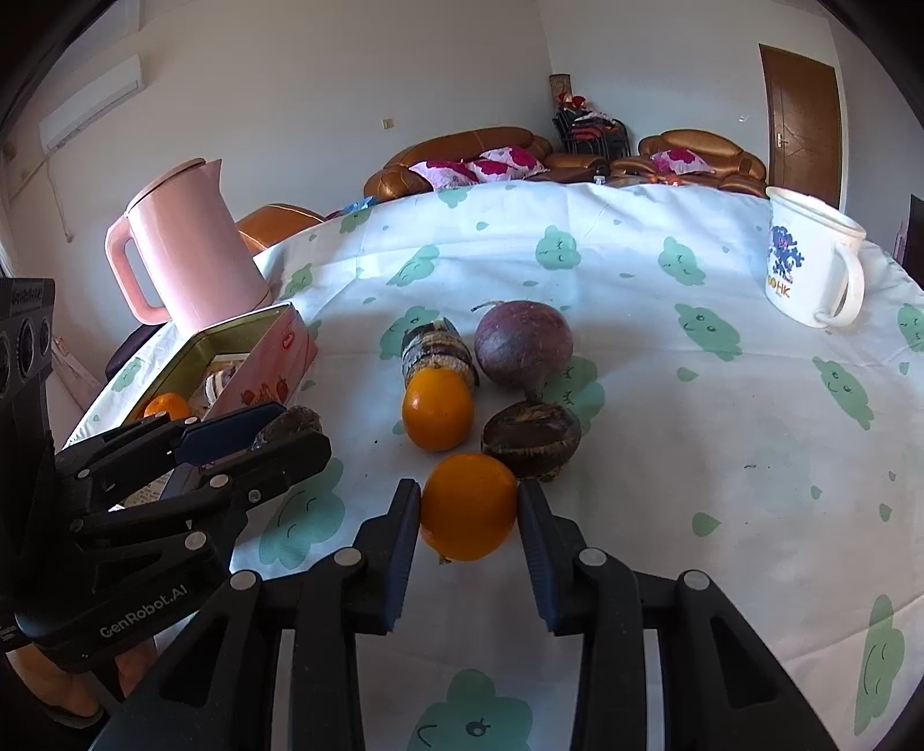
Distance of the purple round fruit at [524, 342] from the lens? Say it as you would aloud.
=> one hundred sixty-six millimetres
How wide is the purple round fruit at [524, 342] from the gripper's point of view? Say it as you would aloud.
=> fifty millimetres
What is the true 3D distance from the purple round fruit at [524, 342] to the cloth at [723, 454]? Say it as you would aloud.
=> one hundred twelve millimetres
